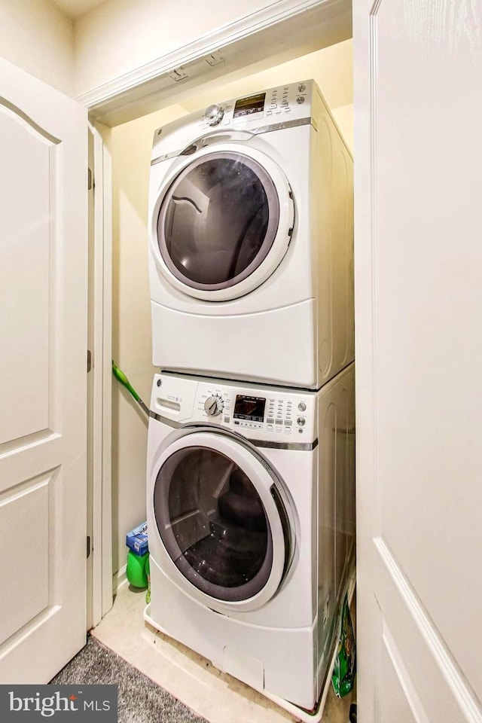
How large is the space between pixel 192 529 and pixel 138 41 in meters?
1.85

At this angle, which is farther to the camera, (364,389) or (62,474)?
(62,474)

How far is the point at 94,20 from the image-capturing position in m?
1.35

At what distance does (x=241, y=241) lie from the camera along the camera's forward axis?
113 centimetres

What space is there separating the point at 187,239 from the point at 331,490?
3.48 ft

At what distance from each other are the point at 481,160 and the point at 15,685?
1819 mm

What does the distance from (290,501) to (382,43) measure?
1118 mm

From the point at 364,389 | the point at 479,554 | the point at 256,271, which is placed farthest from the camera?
the point at 256,271

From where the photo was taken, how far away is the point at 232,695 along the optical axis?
4.00ft

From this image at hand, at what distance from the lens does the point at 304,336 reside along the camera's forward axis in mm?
1050

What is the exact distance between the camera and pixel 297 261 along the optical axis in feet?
3.41

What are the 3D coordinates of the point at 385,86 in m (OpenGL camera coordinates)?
(0.26, 0.49, -0.59)

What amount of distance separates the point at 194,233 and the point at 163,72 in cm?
56

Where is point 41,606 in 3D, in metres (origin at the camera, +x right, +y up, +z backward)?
(-0.73, -0.89, -1.21)

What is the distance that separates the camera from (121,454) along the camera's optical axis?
1713 millimetres

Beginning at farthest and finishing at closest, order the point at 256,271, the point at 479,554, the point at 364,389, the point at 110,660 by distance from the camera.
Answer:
the point at 110,660
the point at 256,271
the point at 364,389
the point at 479,554

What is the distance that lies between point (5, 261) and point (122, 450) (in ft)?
3.37

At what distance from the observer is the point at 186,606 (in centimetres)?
130

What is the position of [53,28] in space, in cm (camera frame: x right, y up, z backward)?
(-75, 133, -133)

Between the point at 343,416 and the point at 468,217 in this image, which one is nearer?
the point at 468,217

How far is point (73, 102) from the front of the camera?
1252 millimetres

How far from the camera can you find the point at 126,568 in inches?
69.1

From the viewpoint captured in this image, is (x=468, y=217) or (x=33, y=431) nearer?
(x=468, y=217)
